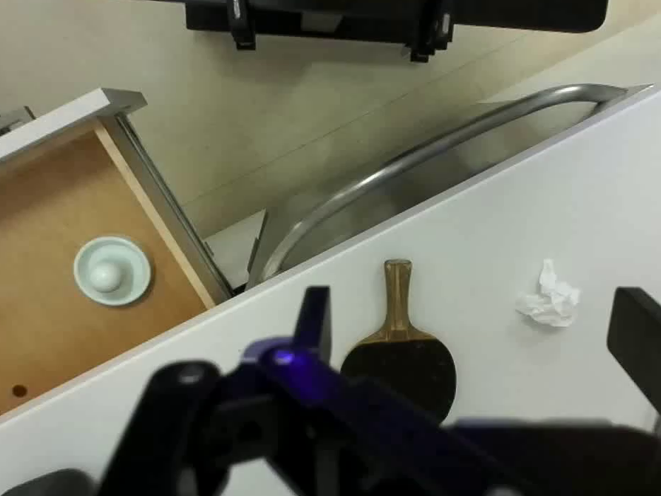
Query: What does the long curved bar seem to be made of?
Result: It seems to be made of metal.
Query: Work out how far the paddle located at (404, 366) is from the open drawer located at (22, 232).
Result: approximately 54.0 cm
Query: Say the depth of the metal rail located at (410, 158).
Result: approximately 73.1 cm
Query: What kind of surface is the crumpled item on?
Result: A white countertop.
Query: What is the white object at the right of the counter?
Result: It looks like a crumpled piece of tissue or paper.
